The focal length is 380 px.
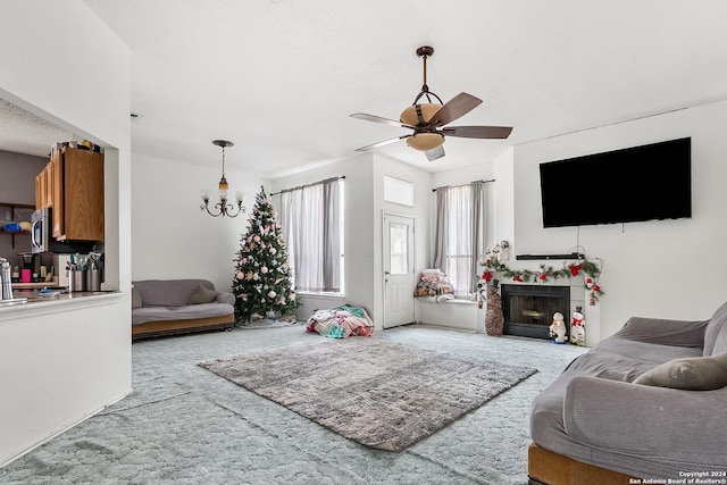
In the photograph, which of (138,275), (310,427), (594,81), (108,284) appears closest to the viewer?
(310,427)

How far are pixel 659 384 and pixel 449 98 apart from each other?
348cm

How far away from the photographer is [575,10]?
279cm

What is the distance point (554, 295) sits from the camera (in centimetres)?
557

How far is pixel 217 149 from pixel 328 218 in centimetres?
223

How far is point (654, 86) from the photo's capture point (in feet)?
13.1

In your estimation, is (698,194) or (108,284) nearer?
(108,284)

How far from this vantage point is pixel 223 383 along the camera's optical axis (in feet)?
11.7

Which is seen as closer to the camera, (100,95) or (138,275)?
(100,95)

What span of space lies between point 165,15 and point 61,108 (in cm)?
101

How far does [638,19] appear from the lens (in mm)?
2896

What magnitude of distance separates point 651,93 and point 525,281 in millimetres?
2842

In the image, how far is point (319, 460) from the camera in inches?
85.4

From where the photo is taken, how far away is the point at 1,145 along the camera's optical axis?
5.50 metres

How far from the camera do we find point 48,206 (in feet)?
10.7

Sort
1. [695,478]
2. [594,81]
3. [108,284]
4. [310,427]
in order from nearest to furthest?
1. [695,478]
2. [310,427]
3. [108,284]
4. [594,81]

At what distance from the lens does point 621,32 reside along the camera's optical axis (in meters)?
3.05

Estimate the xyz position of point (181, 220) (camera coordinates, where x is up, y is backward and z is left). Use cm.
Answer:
(39, -693, 333)

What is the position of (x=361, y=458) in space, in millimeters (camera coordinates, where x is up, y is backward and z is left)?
(-1247, -2193, 10)

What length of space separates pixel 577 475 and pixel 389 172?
5.67 meters

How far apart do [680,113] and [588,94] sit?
144cm

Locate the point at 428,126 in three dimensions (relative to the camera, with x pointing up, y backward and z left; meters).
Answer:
(0.97, -3.17, -0.55)

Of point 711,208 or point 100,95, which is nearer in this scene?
point 100,95
